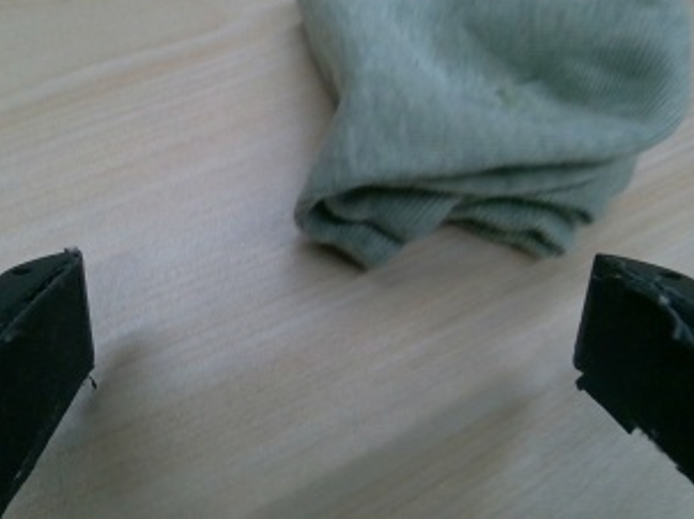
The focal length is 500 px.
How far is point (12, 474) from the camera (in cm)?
6.6
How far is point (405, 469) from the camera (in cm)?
9.9
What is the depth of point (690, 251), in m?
0.123
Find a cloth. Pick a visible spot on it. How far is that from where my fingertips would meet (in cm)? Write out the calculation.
Where the fingertips would meet: at (329, 276), depth ≈ 11.4 cm
Cloth: at (504, 72), depth ≈ 11.7 cm
Forward = object depth - fingertip depth = 11.7 - 11.4 = 0.3 cm
Right of the fingertips ≈ 4.1 cm
Down from the fingertips ≈ -4.8 cm
Distance = √(forward² + right² + down²) = √(0.3² + 4.1² + (-4.8)²) = 6.3 cm
